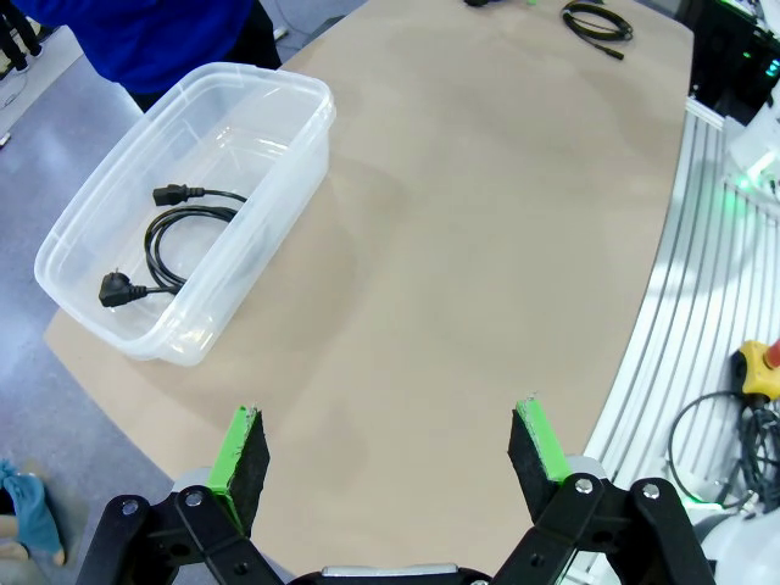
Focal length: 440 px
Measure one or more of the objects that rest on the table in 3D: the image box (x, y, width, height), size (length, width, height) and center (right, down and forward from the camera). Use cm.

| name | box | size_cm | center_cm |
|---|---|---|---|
| clear plastic bin | [34, 63, 301, 303] | [32.5, 21.9, 11.5] | [-21.1, -9.3, 43.3] |

